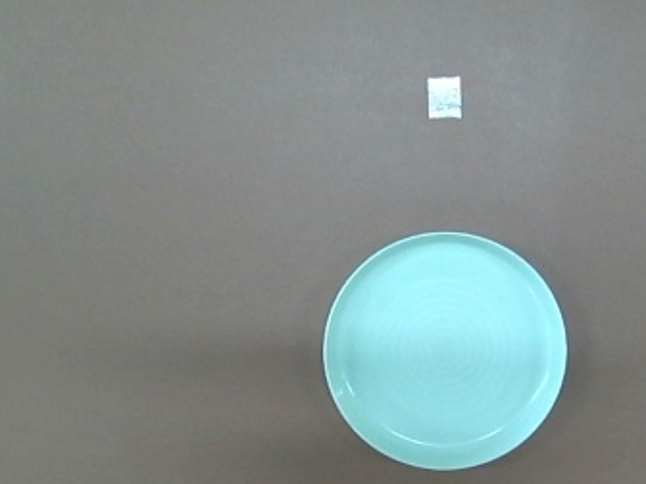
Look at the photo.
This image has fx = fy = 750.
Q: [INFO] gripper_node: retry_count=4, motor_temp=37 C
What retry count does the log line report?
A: 4 retries
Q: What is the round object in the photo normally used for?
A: It is normally used for holding or serving food.
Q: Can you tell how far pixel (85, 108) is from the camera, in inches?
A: around 23.2 inches
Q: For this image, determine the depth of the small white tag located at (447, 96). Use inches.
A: around 22.0 inches
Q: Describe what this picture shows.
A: A round turquoise plate and a small whitish packet-like square lie on a plain grey-brown surface.
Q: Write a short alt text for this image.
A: Turquoise plate and small pale square
